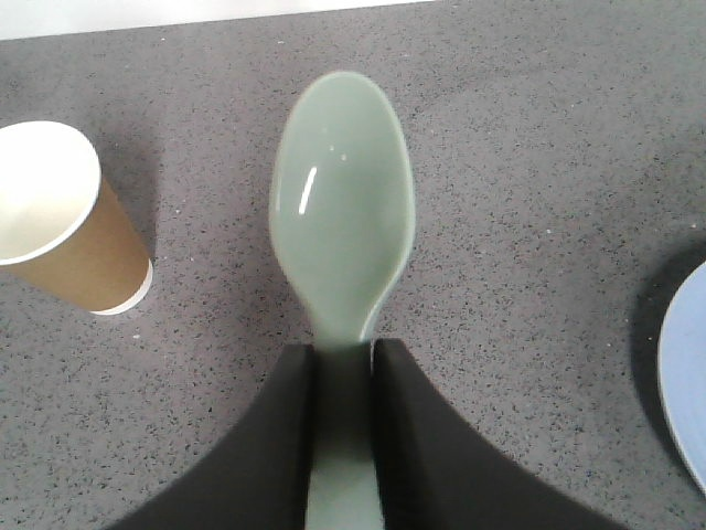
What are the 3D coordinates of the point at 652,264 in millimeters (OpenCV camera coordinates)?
(230, 18, 406)

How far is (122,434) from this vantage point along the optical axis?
14.13 inches

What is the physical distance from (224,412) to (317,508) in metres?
0.27

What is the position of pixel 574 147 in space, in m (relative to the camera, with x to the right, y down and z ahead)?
(0.194, -0.076, 0.456)

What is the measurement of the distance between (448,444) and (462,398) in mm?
305

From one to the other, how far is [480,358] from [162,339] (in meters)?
0.22

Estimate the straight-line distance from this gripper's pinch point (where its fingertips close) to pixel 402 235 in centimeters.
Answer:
4.4

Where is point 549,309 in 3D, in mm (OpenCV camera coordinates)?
(150, 50, 392)

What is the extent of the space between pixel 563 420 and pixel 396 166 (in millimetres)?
274

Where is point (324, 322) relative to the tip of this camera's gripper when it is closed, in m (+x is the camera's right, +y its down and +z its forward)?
(-0.004, -0.011, 0.003)

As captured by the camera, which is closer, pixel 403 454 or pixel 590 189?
pixel 403 454

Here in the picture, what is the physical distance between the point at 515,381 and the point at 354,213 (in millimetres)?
268

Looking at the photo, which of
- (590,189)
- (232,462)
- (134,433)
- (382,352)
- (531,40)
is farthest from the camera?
(531,40)

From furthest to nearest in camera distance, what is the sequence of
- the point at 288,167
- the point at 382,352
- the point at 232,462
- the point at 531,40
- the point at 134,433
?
1. the point at 531,40
2. the point at 134,433
3. the point at 288,167
4. the point at 382,352
5. the point at 232,462

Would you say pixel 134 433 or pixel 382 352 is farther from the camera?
pixel 134 433

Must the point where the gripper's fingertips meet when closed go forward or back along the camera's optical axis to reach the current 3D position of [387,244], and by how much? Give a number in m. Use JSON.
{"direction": "forward", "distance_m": 0.025}

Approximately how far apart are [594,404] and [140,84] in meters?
0.45

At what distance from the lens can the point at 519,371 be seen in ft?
1.22

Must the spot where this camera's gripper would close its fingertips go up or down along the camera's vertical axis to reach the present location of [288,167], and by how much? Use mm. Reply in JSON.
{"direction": "up", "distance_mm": 51}

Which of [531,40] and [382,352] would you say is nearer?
[382,352]

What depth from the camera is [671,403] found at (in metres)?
0.34

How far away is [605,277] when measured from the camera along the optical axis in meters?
0.40

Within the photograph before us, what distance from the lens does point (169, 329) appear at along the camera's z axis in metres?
0.39

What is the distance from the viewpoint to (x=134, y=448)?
35.5cm

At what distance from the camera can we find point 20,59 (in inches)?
20.70

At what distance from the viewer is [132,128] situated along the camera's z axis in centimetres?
47.9

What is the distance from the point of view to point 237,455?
7.6 cm
